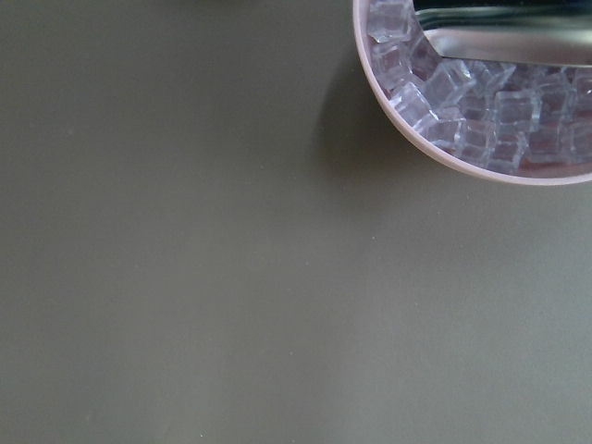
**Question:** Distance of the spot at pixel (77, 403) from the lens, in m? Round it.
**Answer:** approximately 0.34 metres

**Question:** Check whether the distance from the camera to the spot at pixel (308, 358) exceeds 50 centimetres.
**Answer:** nope

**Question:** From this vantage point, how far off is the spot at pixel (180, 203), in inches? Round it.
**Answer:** approximately 13 inches

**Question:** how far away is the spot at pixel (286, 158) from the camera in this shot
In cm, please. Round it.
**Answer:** approximately 34 centimetres

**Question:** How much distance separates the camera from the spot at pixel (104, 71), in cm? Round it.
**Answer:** approximately 36 centimetres

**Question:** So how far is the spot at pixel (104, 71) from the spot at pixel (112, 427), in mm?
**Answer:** approximately 290 millimetres

